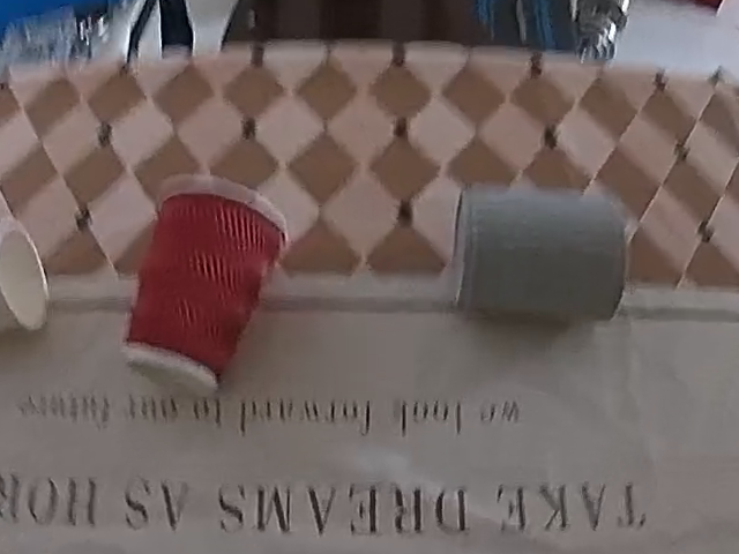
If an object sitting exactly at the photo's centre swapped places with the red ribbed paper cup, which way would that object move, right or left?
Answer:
Left.
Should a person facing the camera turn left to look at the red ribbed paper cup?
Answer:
No.
